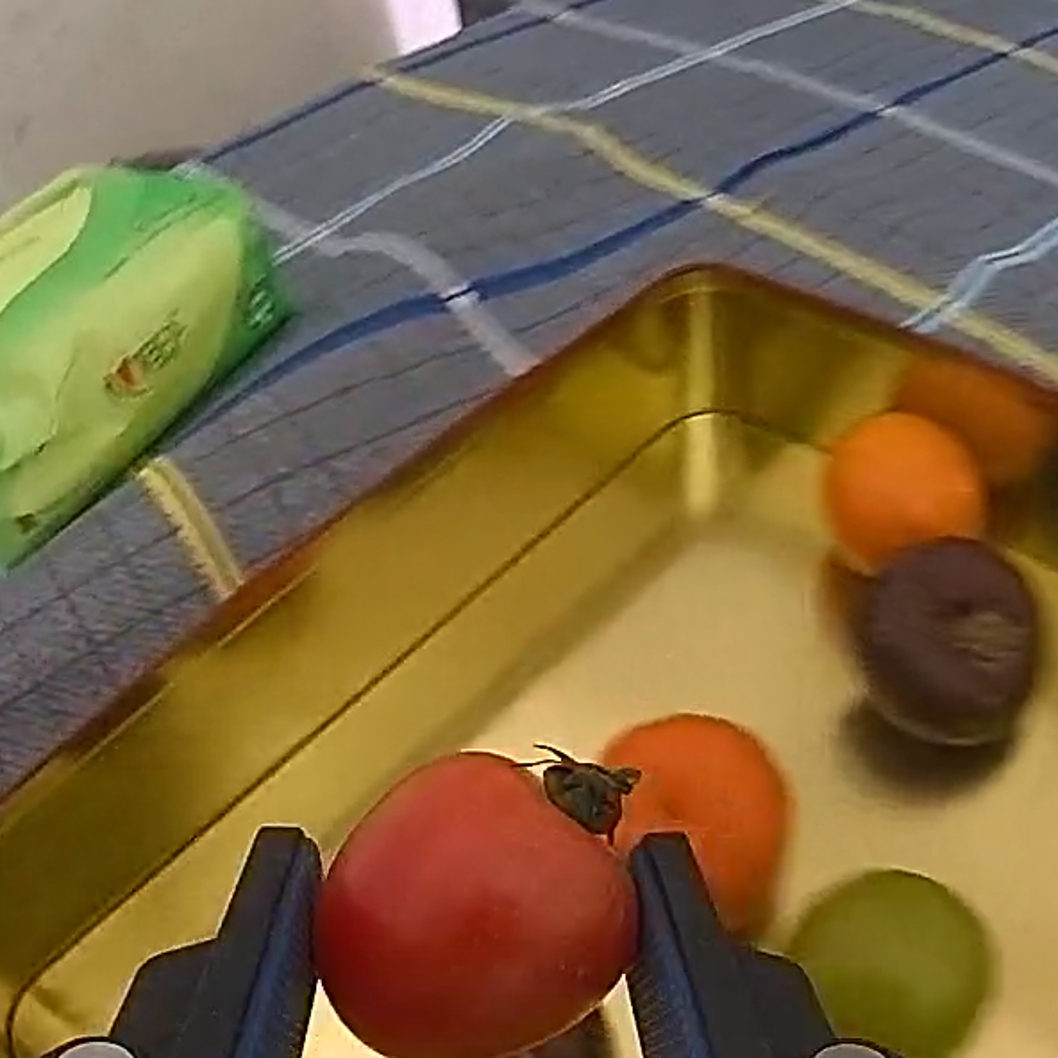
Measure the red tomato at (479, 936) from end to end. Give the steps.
True size ≈ 3.0 cm
Edges: (363, 820), (569, 1026)
Apparent size = √((569 - 363)² + (1026 - 820)²) = 291 px
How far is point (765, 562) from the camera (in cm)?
25.2
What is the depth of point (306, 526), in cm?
27.7
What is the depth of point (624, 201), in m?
0.376
